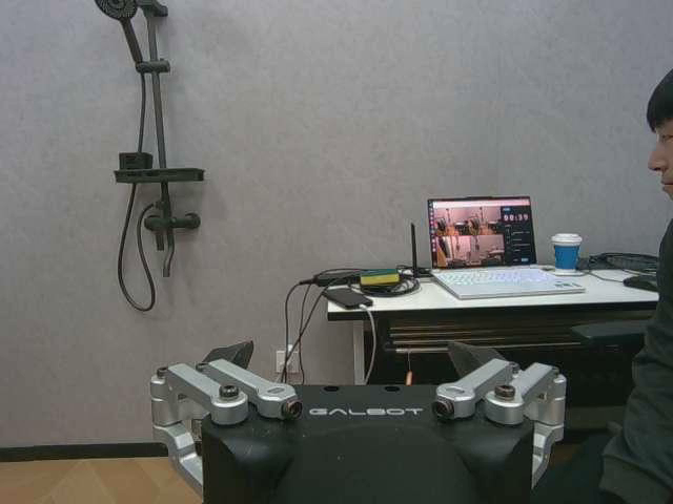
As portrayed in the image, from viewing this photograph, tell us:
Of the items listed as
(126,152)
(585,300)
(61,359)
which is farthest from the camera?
(61,359)

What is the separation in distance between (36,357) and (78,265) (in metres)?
0.417

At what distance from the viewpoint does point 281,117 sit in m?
1.452

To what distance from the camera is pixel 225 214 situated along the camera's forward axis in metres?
1.505

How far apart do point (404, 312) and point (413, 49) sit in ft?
3.114

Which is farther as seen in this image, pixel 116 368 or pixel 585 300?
pixel 116 368

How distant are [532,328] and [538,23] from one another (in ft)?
3.462

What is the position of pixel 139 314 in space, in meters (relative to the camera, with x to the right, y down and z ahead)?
(-0.735, 0.227, 1.561)

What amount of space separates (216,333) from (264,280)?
0.920ft

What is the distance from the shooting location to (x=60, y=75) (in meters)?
1.431

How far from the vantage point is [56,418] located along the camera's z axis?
162.8 cm

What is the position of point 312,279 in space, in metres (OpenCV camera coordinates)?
(-0.061, 0.078, 1.291)

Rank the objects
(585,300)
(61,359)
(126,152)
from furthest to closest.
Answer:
(61,359) → (126,152) → (585,300)

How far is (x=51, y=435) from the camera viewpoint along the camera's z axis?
163.8cm

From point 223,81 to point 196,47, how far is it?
0.145 metres

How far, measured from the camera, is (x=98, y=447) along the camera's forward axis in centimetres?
164.3

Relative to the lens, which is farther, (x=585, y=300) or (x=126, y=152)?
(x=126, y=152)

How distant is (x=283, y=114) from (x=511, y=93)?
2.644 feet

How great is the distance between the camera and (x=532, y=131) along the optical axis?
1.461m

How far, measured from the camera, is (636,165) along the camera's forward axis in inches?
58.29

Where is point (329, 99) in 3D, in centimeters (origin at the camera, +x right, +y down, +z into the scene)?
(-1.0, -54.8, 144.3)

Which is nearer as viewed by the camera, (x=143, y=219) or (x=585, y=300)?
(x=585, y=300)

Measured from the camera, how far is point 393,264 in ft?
5.024
